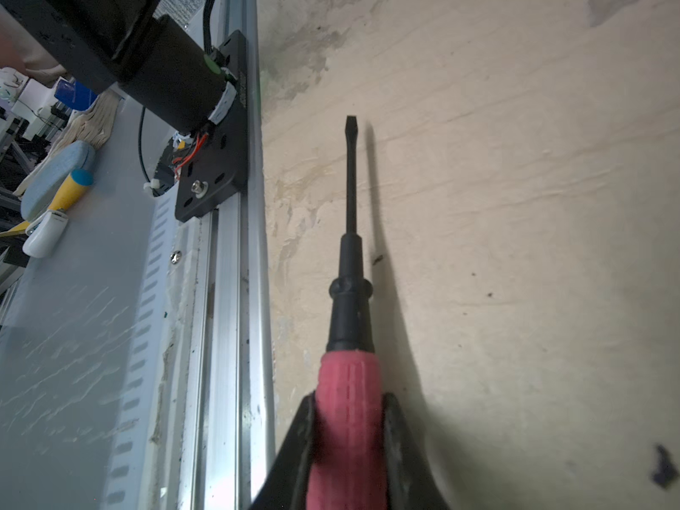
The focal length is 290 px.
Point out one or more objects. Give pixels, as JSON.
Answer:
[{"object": "screwdriver", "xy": [349, 283]}]

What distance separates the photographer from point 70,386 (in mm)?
239

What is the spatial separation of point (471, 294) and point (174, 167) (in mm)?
285

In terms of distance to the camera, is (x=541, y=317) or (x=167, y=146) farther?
(x=167, y=146)

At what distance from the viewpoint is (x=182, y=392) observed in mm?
165

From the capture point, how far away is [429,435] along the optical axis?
9.0 cm

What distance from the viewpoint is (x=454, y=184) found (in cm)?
11.3

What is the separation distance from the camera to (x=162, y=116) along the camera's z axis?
0.23 m

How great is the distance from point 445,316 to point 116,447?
20.8cm

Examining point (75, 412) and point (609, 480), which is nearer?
point (609, 480)

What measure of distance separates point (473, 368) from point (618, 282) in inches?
1.78

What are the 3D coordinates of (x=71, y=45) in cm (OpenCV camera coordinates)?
(-15.5, -11.4, 16.9)

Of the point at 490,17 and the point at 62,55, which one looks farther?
the point at 62,55

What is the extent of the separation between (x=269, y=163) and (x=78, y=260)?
29.8 cm

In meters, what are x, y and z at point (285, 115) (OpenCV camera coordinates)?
(-0.038, -0.091, 0.201)

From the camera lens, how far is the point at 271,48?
25.1 centimetres

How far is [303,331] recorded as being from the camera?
0.13 meters

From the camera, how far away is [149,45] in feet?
0.65
